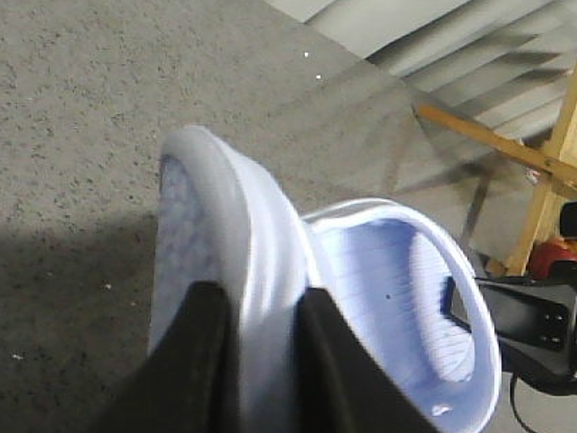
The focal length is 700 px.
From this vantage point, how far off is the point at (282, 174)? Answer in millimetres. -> The point at (282, 174) sits about 587 mm away.
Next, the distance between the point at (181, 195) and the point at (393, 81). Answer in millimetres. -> ~893 mm
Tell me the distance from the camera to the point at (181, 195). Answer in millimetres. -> Around 145 mm.
